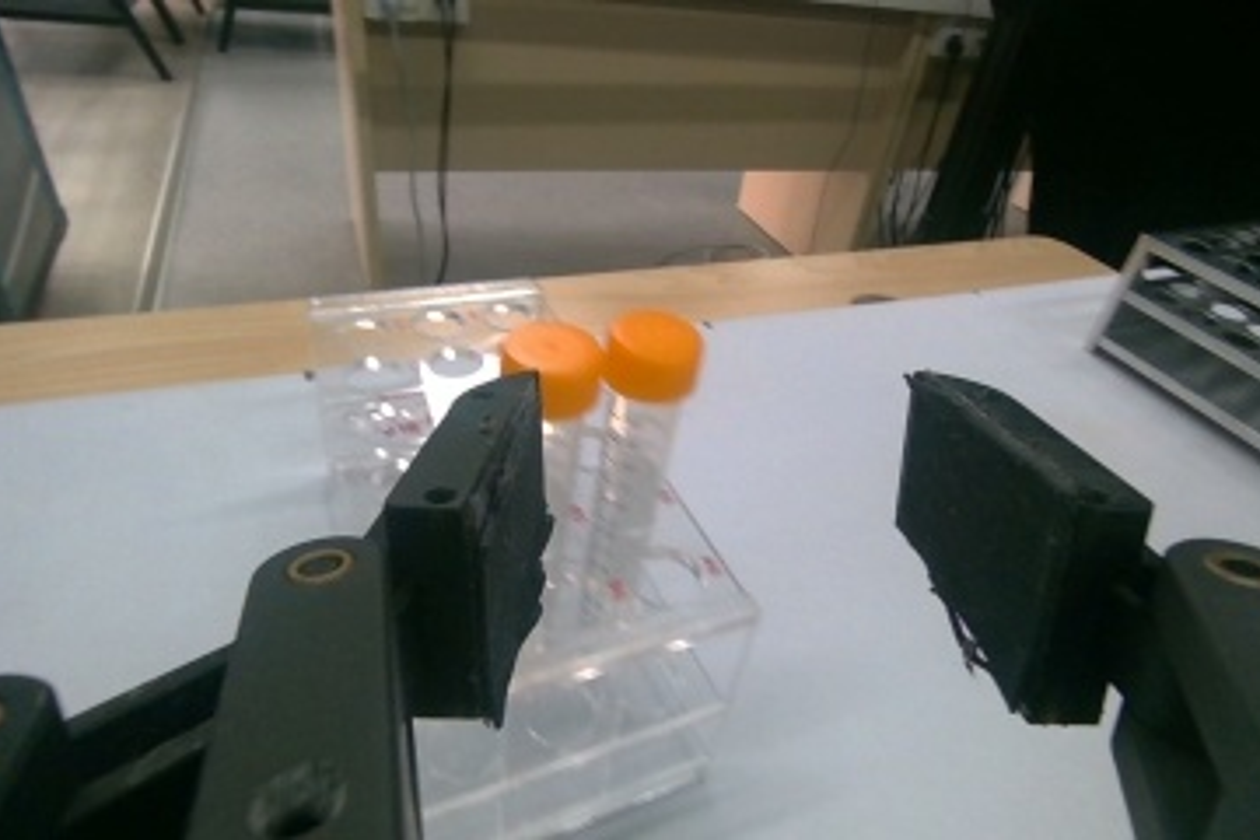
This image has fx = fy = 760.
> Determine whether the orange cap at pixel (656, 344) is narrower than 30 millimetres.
yes
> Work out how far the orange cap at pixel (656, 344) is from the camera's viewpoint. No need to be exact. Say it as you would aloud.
one hundred fifty-eight millimetres
